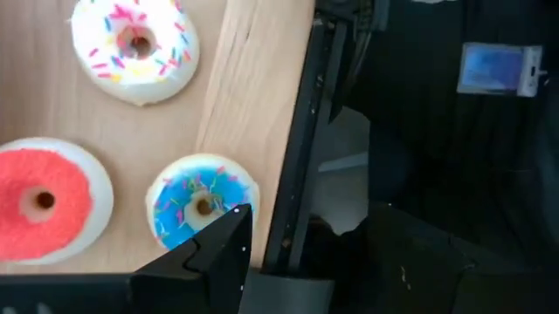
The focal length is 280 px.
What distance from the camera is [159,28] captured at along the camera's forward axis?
0.400ft

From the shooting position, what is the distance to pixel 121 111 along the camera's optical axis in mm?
140

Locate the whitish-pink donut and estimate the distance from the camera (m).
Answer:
(135, 44), 0.129 m

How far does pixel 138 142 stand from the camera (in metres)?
0.14

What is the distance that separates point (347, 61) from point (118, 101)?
12.5cm

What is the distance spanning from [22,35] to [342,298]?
0.707 feet

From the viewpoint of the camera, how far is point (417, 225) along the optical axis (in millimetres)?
80

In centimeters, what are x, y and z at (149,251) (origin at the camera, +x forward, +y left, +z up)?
(14.3, 6.7, -4.7)

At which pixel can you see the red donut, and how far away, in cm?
(39, 201), 11.1 cm

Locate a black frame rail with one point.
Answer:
(297, 149)

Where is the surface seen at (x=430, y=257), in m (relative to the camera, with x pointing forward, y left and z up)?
(0.067, -0.036, -0.023)

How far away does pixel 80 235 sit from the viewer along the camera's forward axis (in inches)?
4.42

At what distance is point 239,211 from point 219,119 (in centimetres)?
7.2

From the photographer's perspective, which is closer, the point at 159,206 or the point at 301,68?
the point at 159,206

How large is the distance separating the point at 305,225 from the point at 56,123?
0.445 ft

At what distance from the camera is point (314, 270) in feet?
0.54

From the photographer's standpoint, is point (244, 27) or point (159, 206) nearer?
point (159, 206)

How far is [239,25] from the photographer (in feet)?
0.51

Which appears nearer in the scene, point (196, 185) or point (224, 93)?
point (196, 185)

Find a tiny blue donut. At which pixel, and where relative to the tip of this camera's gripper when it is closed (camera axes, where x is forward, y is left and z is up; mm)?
(201,205), offset (20, 47, -2)

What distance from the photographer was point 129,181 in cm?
14.1
